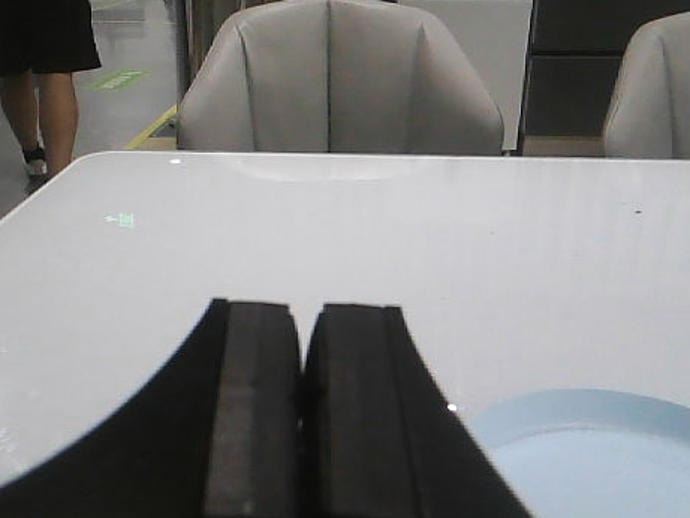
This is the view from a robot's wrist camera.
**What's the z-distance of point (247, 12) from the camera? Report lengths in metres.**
I'd estimate 1.152 m.

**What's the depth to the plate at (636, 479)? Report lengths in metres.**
0.396 m from the camera.

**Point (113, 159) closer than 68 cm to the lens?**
no

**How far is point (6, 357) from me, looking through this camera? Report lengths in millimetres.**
It's about 491 mm away.

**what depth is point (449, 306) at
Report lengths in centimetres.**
Looks like 56.2 cm.

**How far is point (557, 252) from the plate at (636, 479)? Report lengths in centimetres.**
It's about 28.6 cm.

